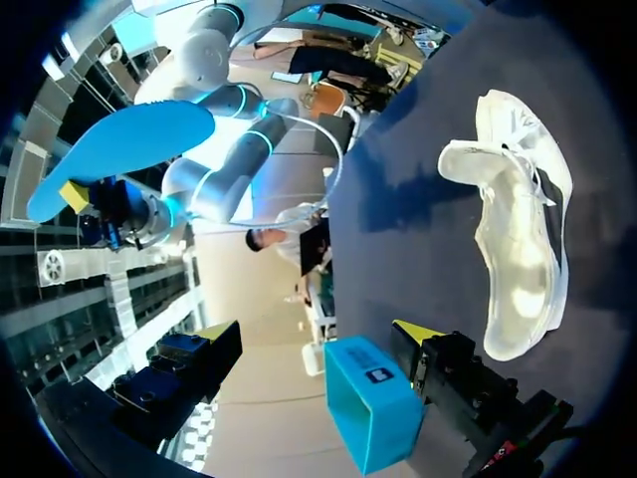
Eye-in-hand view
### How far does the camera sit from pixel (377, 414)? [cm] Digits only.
29

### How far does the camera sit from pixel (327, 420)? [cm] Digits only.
160

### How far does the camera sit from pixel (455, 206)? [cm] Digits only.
28

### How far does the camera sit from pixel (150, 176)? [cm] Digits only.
406

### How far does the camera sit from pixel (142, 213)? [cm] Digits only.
24

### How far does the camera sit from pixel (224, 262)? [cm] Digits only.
217

